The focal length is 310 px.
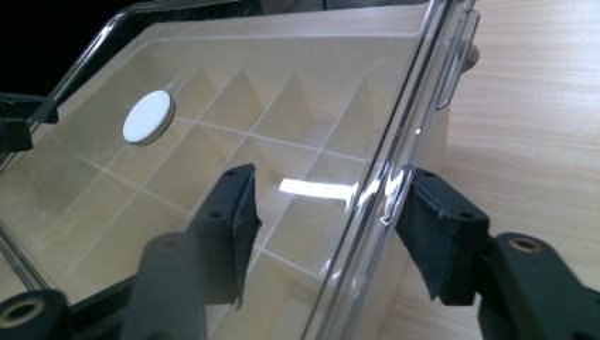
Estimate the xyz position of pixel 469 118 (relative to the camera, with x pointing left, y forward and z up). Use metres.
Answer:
(-0.118, 0.212, 0.036)

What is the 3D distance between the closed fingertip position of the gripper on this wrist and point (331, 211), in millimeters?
90

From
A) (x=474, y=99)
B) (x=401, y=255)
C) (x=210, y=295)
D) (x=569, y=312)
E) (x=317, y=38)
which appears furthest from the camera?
(x=474, y=99)

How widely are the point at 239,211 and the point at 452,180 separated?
0.155m

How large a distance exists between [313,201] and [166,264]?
0.122 metres

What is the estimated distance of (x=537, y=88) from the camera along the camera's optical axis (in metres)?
0.207

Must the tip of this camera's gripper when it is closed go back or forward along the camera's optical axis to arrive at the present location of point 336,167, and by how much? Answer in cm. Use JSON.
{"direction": "forward", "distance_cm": 6.7}

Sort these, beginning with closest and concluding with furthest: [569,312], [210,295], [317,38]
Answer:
[569,312] → [210,295] → [317,38]

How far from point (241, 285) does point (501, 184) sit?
0.165 m

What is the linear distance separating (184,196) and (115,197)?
0.211ft

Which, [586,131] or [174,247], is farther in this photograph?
[586,131]

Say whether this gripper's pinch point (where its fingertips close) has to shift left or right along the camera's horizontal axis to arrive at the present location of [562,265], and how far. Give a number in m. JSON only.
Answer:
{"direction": "right", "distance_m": 0.044}

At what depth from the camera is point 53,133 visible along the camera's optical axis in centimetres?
25.4

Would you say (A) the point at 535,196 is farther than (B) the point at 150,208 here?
No

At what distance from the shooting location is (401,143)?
10.1 centimetres

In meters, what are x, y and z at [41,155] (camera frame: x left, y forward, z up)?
(0.209, 0.248, 0.013)

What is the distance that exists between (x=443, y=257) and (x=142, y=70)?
0.318 metres

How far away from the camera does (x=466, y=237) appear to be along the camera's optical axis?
0.070 m

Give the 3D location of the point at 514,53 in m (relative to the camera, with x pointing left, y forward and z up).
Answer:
(-0.164, 0.232, 0.089)

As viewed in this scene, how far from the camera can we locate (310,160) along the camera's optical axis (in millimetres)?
190

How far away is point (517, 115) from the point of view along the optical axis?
0.657ft

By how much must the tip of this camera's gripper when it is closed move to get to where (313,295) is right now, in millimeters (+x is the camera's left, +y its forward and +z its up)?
(1, 62, -63)

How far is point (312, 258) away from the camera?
0.186 m

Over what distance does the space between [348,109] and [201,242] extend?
0.461ft

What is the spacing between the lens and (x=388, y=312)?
15.8 centimetres

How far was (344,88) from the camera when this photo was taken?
213mm
